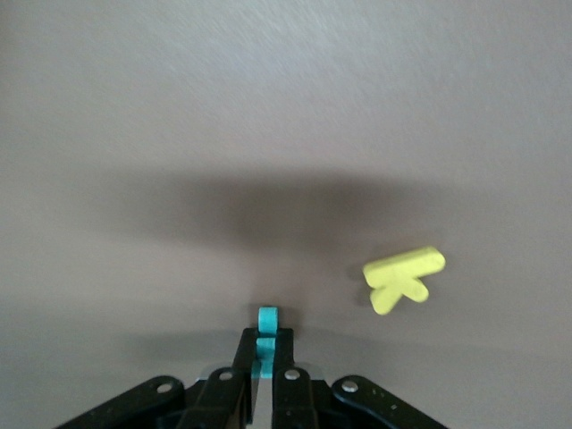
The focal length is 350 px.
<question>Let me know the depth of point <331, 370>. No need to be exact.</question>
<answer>I'd say 17 cm.</answer>
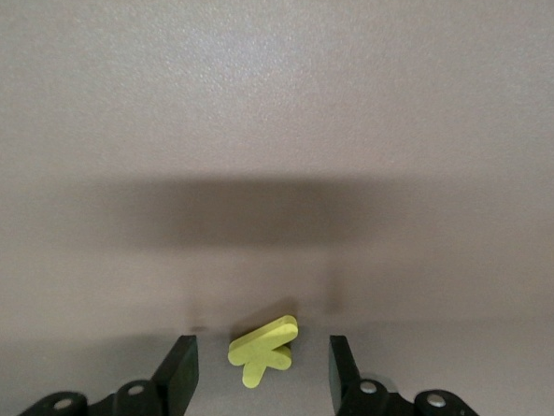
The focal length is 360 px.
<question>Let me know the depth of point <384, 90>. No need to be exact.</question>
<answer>I'd say 15 cm.</answer>
